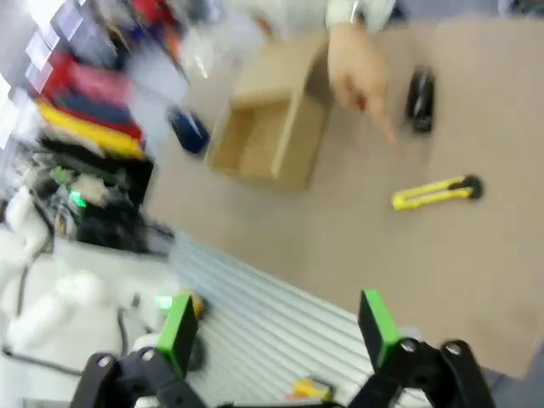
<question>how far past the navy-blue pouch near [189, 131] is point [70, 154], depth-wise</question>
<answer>Around 80.9 cm</answer>
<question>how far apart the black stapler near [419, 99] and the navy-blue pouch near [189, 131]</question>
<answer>Around 63.6 cm</answer>
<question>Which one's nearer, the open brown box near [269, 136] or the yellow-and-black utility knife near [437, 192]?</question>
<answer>The yellow-and-black utility knife</answer>
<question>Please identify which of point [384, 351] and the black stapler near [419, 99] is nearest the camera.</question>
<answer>Point [384, 351]</answer>
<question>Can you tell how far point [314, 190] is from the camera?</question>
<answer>Around 59.1 cm</answer>
